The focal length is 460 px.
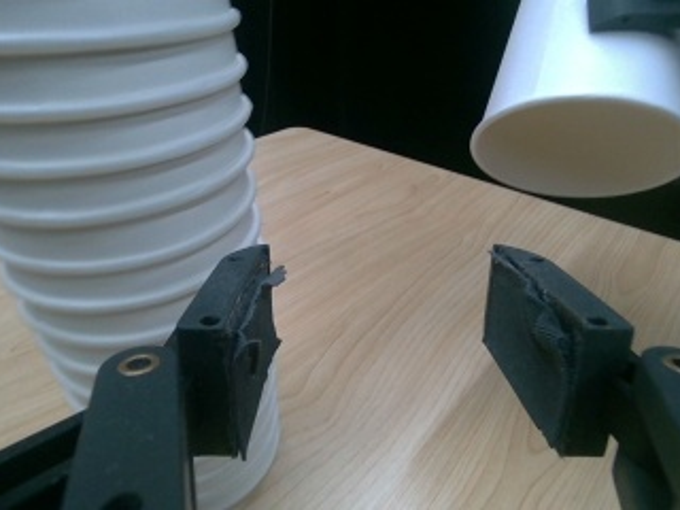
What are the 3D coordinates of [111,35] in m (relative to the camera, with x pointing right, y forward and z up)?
(-0.051, 0.102, 0.049)

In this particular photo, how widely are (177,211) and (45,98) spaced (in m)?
0.041

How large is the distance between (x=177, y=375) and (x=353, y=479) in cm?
18.3

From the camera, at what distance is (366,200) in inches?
18.52

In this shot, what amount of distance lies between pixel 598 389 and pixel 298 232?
354 millimetres

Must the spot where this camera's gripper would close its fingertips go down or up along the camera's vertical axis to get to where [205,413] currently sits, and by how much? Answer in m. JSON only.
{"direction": "down", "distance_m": 0.019}

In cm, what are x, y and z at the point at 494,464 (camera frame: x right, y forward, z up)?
(7.7, 23.2, -10.5)

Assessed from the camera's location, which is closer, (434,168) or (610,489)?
(610,489)

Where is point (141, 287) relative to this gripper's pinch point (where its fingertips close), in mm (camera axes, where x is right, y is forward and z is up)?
(-66, 21, -2)

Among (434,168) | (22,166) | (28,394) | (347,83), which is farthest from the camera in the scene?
(347,83)

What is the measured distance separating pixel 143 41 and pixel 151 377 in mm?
81

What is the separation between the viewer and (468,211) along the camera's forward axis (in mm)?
459

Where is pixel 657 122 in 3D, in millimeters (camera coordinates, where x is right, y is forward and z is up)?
(116, 169, 48)

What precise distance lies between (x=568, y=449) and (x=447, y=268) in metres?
0.301

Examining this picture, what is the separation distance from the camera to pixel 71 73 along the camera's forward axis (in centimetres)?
10.4

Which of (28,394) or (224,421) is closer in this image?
(224,421)

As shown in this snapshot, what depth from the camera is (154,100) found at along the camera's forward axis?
0.370ft

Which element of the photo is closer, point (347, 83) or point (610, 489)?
point (610, 489)

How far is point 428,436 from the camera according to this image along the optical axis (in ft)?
0.799

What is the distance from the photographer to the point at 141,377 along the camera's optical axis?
66 millimetres

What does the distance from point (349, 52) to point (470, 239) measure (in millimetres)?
1183

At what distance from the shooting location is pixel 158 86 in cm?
11.4

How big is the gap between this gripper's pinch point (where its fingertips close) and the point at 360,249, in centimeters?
28.0

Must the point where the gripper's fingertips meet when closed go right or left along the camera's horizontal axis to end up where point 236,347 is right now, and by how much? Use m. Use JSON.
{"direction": "left", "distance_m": 0.025}

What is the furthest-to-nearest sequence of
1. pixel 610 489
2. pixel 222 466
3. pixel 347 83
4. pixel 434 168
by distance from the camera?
pixel 347 83 → pixel 434 168 → pixel 610 489 → pixel 222 466

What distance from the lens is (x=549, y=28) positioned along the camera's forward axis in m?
0.185

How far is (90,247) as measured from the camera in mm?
124
